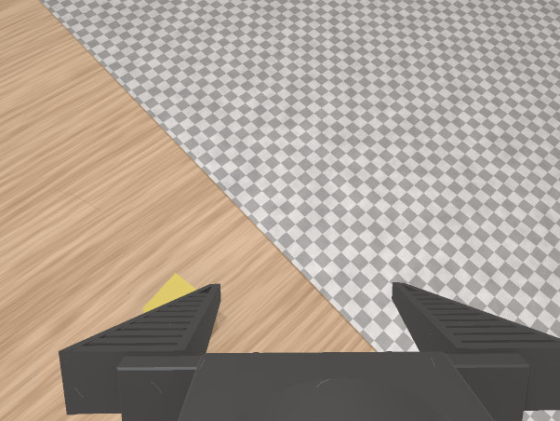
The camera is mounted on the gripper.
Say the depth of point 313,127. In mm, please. 1255 mm
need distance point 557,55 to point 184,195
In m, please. 1.685 m
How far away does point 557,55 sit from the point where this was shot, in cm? 145.5 cm
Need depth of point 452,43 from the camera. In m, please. 1.460 m
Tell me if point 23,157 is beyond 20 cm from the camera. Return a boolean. true
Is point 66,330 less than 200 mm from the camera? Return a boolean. false
